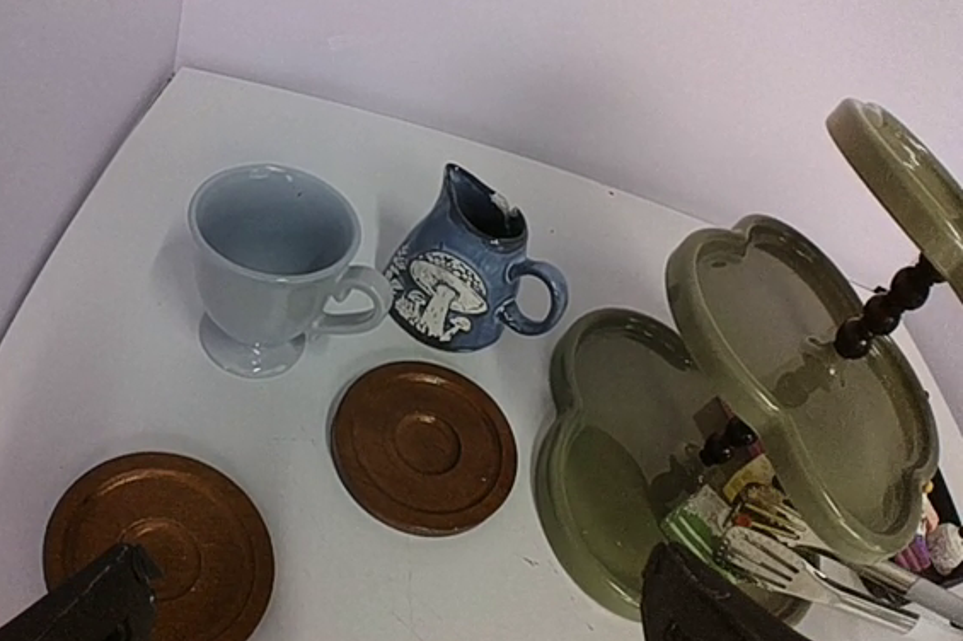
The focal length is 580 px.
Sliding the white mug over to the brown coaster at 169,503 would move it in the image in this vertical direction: down.
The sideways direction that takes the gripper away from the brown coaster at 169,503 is right.
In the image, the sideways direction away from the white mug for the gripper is right.
